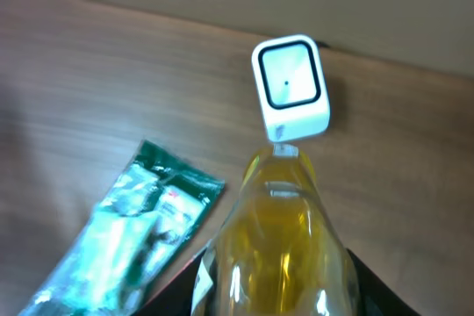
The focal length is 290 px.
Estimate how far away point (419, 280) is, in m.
0.372
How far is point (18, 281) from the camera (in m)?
0.382
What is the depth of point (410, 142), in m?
0.425
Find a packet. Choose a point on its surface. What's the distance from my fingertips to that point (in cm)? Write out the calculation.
Where the fingertips would meet: pixel (277, 261), depth ≈ 9.5 cm
Packet: pixel (147, 218), depth ≈ 37.7 cm
Forward = object depth - fingertip depth = 37.7 - 9.5 = 28.2 cm
Right of the fingertips ≈ -17.4 cm
Down from the fingertips ≈ 4.6 cm
Total distance = √(forward² + right² + down²) = √(28.2² + (-17.4)² + 4.6²) = 33.5 cm
